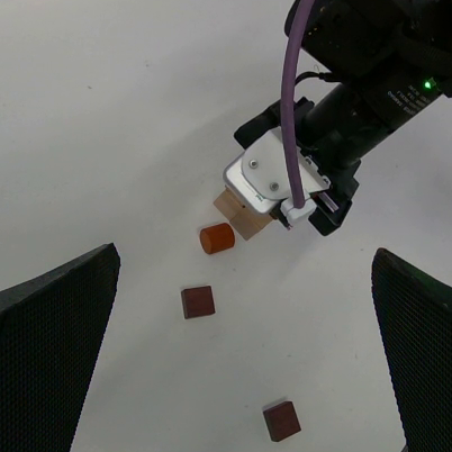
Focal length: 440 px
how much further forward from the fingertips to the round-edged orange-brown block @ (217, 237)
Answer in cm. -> ~19.1 centimetres.
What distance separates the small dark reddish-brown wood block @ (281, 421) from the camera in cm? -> ~44.6 centimetres.
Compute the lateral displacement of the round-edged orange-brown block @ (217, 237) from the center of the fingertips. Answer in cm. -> Left by 4.2 centimetres.
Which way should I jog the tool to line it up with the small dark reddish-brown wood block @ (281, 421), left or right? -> Right.
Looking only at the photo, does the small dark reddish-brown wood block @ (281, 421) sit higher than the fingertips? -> No.
